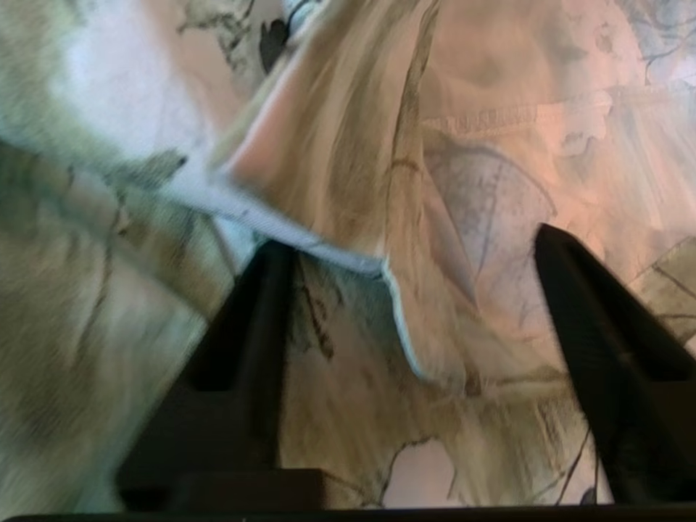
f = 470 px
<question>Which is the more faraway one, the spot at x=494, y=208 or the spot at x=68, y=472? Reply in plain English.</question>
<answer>Between the spot at x=494, y=208 and the spot at x=68, y=472, the object deeper in the scene is the spot at x=494, y=208.</answer>
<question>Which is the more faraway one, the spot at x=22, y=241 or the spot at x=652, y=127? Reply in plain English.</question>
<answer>Between the spot at x=22, y=241 and the spot at x=652, y=127, the object deeper in the scene is the spot at x=652, y=127.</answer>
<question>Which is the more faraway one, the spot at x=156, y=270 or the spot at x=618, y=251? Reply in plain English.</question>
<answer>Between the spot at x=156, y=270 and the spot at x=618, y=251, the object deeper in the scene is the spot at x=618, y=251.</answer>
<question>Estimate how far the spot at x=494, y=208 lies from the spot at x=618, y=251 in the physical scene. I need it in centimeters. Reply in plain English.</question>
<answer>As the crow flies, the spot at x=618, y=251 to the spot at x=494, y=208 is 6.0 centimeters.</answer>
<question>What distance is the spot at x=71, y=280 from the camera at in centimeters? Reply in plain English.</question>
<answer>The spot at x=71, y=280 appears at a camera distance of 11.1 centimeters.</answer>
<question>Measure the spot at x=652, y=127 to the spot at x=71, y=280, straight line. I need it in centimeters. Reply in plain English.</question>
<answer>The estimated distance from the spot at x=71, y=280 to the spot at x=652, y=127 is 22.1 centimeters.</answer>
